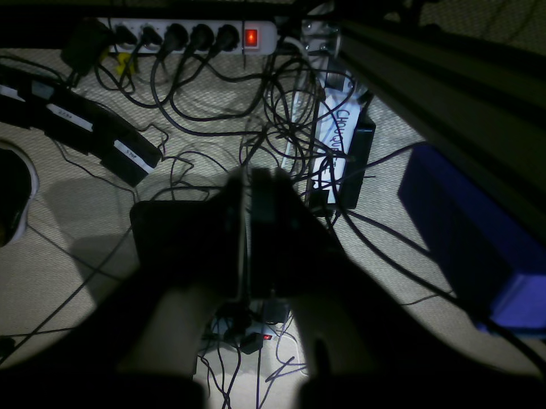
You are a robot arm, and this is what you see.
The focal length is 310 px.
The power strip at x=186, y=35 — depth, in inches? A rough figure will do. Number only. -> 19
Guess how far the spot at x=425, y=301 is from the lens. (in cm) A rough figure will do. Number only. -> 101
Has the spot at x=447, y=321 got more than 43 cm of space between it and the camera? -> Yes
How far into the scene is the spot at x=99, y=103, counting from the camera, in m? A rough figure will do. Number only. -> 0.65
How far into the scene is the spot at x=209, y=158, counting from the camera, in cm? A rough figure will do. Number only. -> 72
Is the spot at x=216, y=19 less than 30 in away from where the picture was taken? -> Yes
